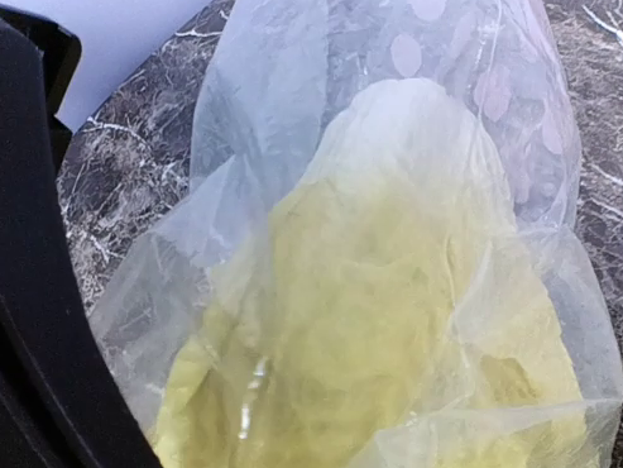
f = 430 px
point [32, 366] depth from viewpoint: 3.1 centimetres
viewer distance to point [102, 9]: 47.4 centimetres
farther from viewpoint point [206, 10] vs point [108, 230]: point [206, 10]
